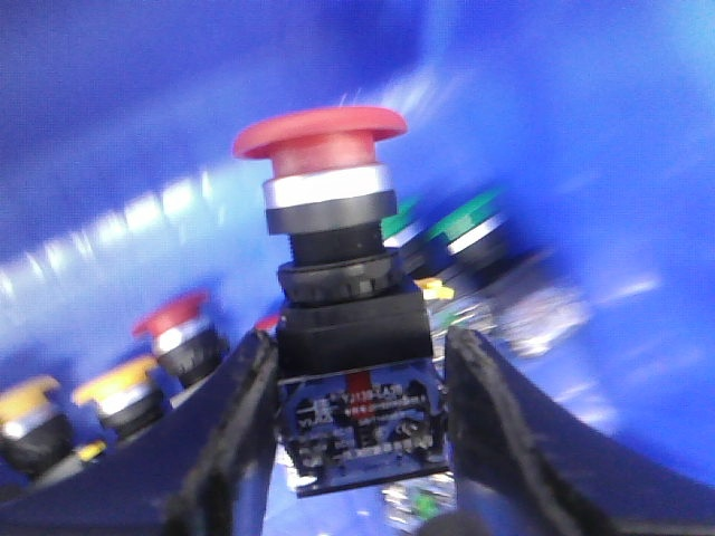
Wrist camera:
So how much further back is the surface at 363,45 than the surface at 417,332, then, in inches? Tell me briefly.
Roughly 7.7 inches farther from the camera.

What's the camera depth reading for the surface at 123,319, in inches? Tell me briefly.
Approximately 10.9 inches.

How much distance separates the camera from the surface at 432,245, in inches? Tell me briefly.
10.7 inches.

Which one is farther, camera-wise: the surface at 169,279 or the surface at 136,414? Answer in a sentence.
The surface at 169,279 is further.

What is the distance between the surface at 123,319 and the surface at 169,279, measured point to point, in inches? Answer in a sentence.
I'd say 1.2 inches.

